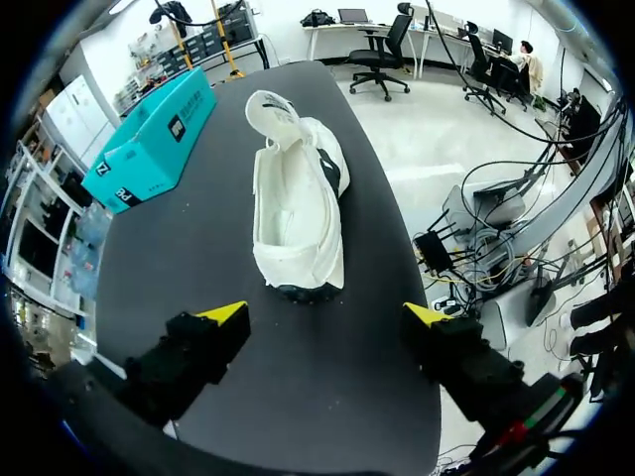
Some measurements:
Query: Can you see a sneaker? Answer yes or no.
Result: Yes.
Query: Please determine how far apart pixel (314, 403) and pixel (319, 351) are. Give it in metres. Just the number.
Result: 0.068
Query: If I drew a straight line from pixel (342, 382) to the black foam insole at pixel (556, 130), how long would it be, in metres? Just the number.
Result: Not visible.
Query: camera to pixel (172, 273) distance pls
Give it in metres. Just the number.
Result: 0.273
